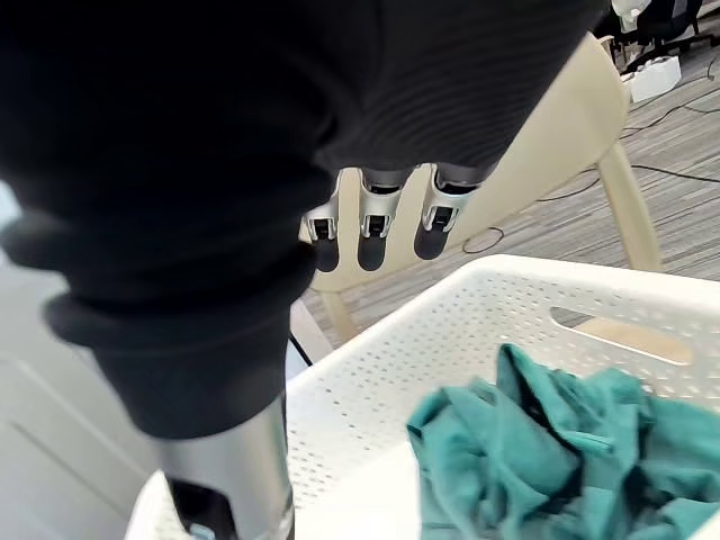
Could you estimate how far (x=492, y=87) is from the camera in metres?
0.064

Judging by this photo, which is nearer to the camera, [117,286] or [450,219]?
[117,286]

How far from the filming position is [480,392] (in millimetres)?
273

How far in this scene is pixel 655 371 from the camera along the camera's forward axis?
21.9 cm

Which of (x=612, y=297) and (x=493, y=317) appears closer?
(x=612, y=297)

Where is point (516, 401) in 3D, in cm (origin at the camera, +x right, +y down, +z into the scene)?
(12.0, 8.6, 24.6)

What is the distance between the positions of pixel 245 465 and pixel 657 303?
0.251 m

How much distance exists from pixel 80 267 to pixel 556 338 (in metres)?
0.312

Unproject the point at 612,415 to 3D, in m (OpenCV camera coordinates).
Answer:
(0.167, 0.085, 0.216)

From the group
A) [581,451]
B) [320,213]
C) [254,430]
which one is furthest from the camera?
[581,451]

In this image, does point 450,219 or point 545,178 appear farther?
point 545,178

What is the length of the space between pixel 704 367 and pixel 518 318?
0.123 metres

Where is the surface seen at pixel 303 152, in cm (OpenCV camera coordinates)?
(-0.8, -2.1, 5.4)

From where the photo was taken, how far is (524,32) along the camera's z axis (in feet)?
0.180

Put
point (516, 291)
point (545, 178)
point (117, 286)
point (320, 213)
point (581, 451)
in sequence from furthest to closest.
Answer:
point (545, 178) > point (516, 291) > point (581, 451) > point (320, 213) > point (117, 286)

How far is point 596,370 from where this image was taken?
249 millimetres

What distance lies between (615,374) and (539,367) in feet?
0.152

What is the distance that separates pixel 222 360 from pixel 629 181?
46.8 cm

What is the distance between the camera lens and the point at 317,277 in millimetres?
434

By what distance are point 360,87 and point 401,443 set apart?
1.108ft

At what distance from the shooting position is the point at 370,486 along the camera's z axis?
1.042 feet

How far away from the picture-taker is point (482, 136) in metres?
0.076

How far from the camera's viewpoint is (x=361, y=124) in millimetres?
64
